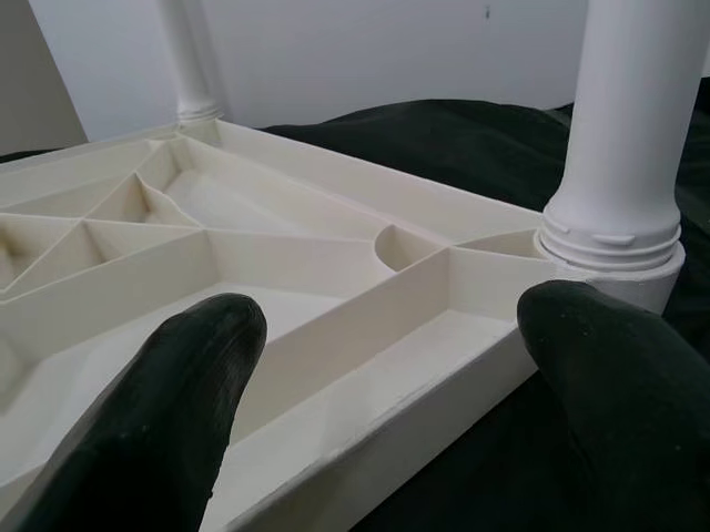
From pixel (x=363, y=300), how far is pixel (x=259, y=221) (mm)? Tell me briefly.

That's roughly 157 mm.

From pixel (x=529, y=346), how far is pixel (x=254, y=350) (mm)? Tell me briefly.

That's roughly 59 mm.

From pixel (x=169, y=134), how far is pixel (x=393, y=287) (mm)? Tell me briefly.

That's roughly 352 mm.

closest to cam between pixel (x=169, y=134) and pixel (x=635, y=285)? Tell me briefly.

Closer: pixel (x=635, y=285)

